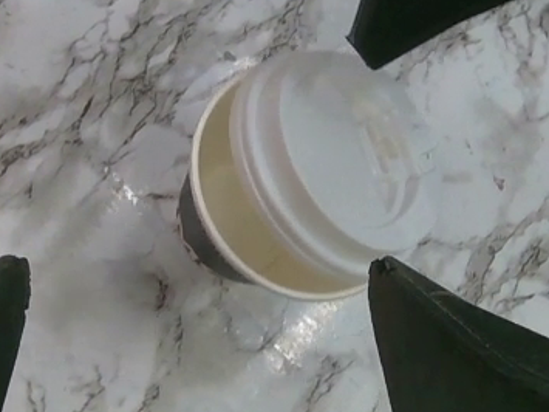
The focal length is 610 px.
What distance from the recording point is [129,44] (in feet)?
1.06

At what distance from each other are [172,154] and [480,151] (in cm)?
19.3

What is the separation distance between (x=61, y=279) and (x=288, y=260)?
0.14 meters

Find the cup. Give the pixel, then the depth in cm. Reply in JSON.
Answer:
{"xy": [257, 234], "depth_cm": 20.3}

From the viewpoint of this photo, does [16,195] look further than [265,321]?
No

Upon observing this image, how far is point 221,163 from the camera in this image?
20.9 centimetres

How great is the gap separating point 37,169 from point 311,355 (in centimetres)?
17.3

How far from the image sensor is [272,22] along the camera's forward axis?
35.5 cm

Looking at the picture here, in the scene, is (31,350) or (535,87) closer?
(31,350)

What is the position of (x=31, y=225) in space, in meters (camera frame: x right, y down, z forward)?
(-0.121, 0.010, 0.292)

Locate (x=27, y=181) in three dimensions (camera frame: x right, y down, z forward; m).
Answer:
(-0.124, -0.012, 0.294)

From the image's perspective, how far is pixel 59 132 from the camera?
304mm

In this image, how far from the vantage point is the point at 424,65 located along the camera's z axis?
1.260 feet

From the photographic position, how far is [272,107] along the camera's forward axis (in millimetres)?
202

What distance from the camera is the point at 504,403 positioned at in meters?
0.08

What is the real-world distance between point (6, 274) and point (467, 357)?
97mm

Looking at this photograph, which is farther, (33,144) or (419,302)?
(33,144)

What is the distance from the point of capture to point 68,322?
0.29m
